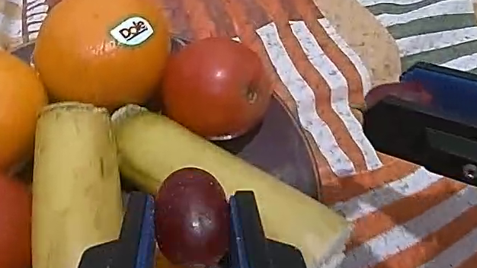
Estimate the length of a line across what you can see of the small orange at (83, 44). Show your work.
Actual size ≈ 6.2 cm
Edge pixels: (37, 37), (167, 57)
Size in the image = sqrt((167 - 37)^2 + (57 - 37)^2) = 132 px
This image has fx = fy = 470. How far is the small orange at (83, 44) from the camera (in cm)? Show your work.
Depth = focal length * actual size / size in the image = 470 * 6.2 / 132 = 22.1 cm
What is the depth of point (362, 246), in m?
0.202
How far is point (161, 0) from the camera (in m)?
0.289
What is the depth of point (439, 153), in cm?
11.5
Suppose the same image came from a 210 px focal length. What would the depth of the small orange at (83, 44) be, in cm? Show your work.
Depth = focal length * actual size / size in the image = 210 * 6.2 / 132 = 9.9 cm
